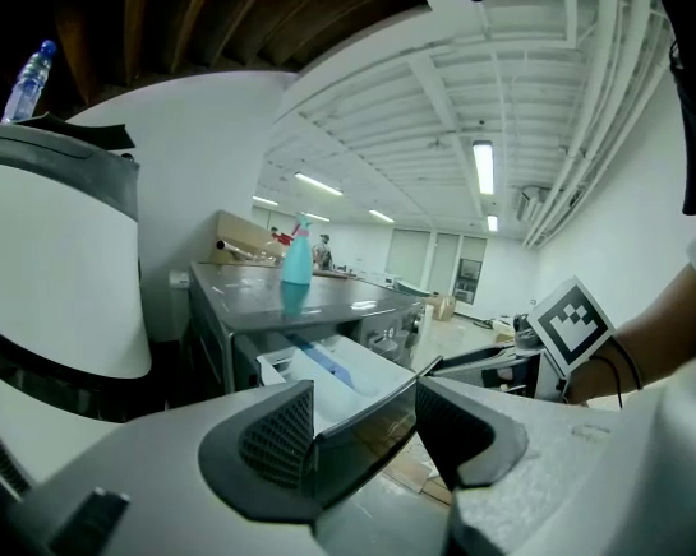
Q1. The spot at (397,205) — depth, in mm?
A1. About 4615 mm from the camera.

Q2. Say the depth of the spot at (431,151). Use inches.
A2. Around 87.8 in.

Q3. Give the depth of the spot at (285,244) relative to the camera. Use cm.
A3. Estimated at 109.7 cm.

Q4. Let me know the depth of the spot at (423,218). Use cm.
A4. The depth is 456.9 cm.

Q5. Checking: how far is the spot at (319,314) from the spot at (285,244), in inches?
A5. I'd say 35.2 in.

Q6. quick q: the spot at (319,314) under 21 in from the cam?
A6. Yes

